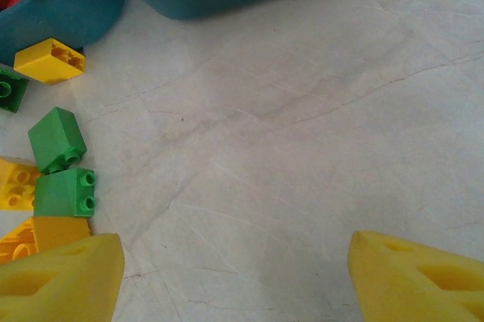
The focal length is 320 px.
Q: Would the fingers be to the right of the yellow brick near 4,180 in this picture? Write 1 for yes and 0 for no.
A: 1
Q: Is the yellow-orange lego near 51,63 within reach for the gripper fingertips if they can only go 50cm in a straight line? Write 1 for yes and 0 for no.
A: 1
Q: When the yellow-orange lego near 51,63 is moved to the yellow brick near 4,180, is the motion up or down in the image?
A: Down.
